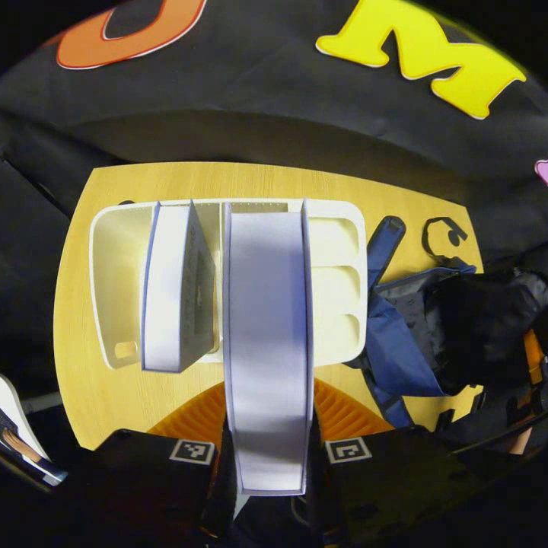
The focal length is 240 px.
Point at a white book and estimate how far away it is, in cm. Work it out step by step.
Position in the image: (266, 284)
Endpoints: (224, 349), (312, 349)
Span in pixels = 312 − 224 = 88 px
Real span ≈ 4.1 cm
Depth = focal length × real span / span in pixels = 240 × 4.1 / 88 = 11.2 cm
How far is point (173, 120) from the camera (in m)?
0.327
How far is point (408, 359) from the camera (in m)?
0.378
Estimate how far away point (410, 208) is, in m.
0.563
